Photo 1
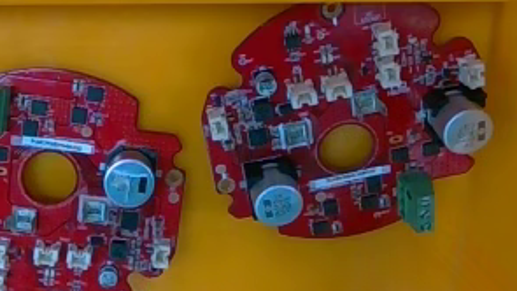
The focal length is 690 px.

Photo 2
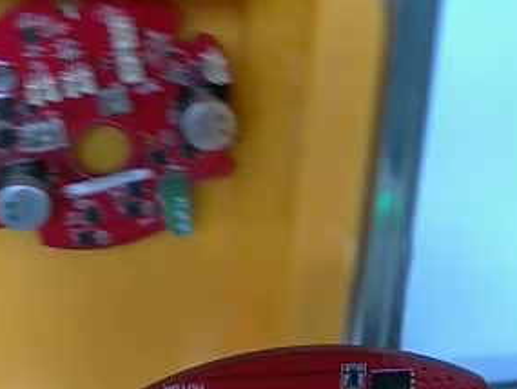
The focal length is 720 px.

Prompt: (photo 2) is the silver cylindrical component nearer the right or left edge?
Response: left

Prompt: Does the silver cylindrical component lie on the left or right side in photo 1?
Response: left

